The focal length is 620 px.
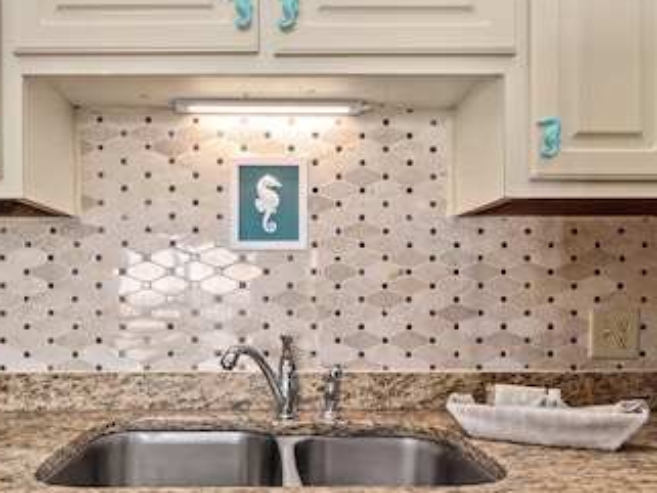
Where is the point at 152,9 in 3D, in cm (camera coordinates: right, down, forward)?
(-33, -44, 118)

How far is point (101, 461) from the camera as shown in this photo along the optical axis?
128cm

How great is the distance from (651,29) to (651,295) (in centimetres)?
63

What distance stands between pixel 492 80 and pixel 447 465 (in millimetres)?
787

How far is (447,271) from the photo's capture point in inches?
60.4

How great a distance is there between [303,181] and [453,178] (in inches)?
14.0

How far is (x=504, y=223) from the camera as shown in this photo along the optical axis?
5.11 feet

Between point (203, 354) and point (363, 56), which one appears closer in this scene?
point (363, 56)

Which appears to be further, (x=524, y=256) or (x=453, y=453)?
(x=524, y=256)

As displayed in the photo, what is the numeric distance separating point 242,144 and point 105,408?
71 cm

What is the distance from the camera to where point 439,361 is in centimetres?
151

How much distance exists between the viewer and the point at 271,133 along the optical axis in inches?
59.3

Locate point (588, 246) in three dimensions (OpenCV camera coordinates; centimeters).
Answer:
(61, 1, 157)

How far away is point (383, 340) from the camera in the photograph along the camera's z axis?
4.93 ft

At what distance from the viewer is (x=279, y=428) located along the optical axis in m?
1.35

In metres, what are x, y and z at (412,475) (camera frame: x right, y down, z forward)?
(0.18, 0.50, 1.35)

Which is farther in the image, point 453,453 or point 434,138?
point 434,138

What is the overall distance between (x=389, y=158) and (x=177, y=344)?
0.68m

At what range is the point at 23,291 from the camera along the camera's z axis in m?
1.41

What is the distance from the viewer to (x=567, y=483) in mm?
965

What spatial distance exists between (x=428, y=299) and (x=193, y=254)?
0.58m
